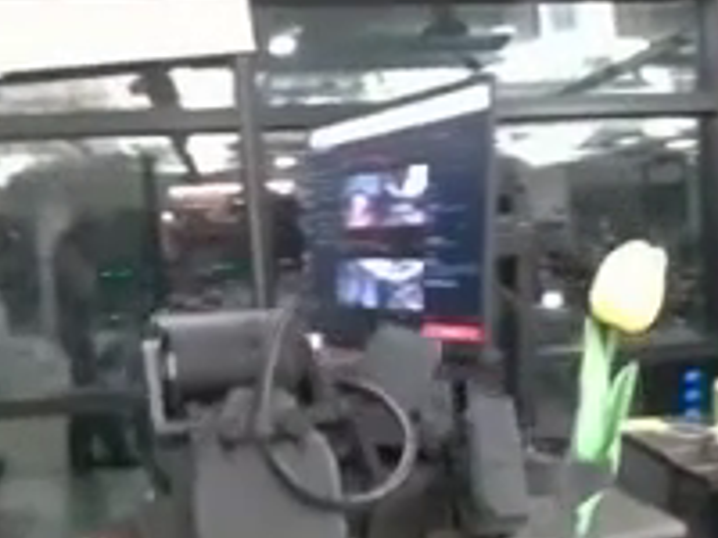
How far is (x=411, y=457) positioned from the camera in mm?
522

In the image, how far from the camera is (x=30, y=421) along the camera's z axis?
3608mm

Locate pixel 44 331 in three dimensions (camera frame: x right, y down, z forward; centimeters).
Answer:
(-92.0, 19.7, 361.8)

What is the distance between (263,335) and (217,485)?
100mm

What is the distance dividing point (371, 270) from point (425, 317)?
0.531ft

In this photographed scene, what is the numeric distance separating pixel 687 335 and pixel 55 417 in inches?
78.56

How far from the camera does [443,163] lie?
137.3 centimetres

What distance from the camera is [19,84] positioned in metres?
3.617

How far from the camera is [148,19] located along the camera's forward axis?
142.46 inches

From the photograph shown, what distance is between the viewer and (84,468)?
11.859ft

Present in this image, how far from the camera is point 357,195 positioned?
62.48 inches

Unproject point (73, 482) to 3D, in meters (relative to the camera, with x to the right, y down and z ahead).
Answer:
(-0.849, 0.654, 3.612)

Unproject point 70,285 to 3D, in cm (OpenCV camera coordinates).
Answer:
(-84.5, 5.8, 362.5)

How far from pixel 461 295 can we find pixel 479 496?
2.753 feet

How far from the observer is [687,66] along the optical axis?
3738 millimetres

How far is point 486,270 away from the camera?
128.2 centimetres
